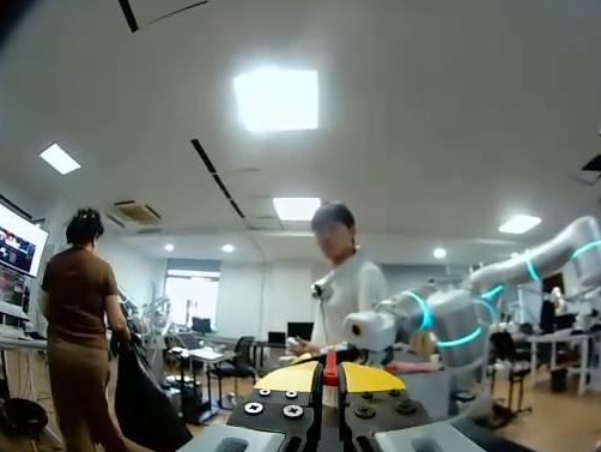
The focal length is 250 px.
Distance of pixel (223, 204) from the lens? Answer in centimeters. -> 330.6 centimeters.
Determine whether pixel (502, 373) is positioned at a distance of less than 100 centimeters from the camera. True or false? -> False.
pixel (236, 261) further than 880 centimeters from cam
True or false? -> False.
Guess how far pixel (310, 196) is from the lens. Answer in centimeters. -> 305.5 centimeters.
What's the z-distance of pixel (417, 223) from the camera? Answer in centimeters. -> 357.5 centimeters.
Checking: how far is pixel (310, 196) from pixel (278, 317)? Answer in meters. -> 2.789 meters.
